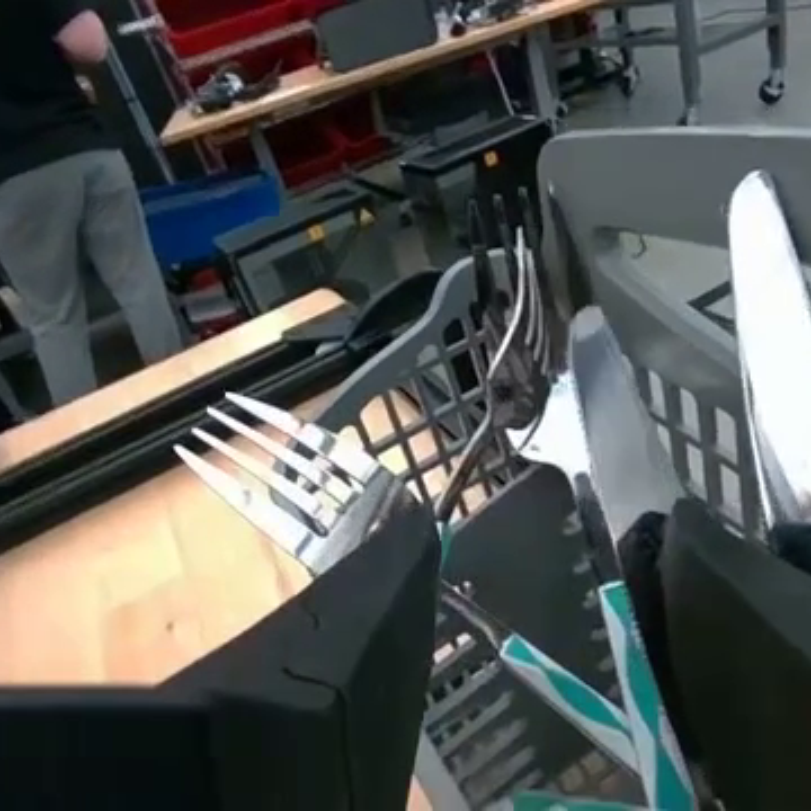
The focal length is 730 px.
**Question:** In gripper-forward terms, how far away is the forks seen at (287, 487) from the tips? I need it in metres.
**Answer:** 0.059 m.

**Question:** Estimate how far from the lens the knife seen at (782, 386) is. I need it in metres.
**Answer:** 0.099 m.

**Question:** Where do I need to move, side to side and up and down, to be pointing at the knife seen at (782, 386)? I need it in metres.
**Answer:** Right 0.031 m / up 0.024 m.

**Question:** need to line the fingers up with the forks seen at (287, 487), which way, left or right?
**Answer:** Left.

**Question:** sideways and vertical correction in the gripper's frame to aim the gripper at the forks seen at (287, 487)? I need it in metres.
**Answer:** Left 0.057 m / down 0.022 m.

